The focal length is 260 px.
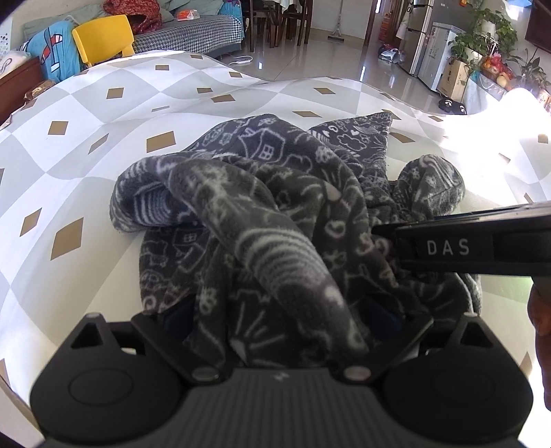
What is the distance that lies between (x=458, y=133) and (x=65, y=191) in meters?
0.925

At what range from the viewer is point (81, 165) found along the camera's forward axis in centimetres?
32.5

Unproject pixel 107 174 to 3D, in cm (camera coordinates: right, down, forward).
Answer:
(-23.1, -8.4, 27.9)

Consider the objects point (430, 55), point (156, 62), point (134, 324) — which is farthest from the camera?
point (430, 55)

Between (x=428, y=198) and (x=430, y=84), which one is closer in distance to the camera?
(x=428, y=198)

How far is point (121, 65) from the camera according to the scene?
527 mm

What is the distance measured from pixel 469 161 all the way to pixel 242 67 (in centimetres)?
167.1

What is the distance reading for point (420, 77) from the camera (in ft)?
6.789

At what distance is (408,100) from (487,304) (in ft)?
6.715

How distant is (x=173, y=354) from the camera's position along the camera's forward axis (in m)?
0.066

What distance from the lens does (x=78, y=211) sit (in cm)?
23.4

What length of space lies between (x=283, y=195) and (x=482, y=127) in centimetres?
82.7

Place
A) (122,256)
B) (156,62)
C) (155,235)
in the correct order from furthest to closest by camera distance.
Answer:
(156,62)
(122,256)
(155,235)

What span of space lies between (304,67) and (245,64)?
497mm

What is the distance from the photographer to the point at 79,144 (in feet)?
1.274

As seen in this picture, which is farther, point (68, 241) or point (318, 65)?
point (318, 65)

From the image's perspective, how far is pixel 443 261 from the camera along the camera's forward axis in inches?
4.69

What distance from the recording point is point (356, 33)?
337.3 centimetres

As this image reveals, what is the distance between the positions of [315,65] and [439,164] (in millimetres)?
2181

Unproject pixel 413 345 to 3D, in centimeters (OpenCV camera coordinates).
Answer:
(4.3, 3.5, 7.0)

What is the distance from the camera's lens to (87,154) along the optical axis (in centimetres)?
34.9

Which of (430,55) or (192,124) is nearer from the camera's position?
(192,124)

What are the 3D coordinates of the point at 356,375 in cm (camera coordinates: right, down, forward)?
(2.0, 3.6, 5.9)
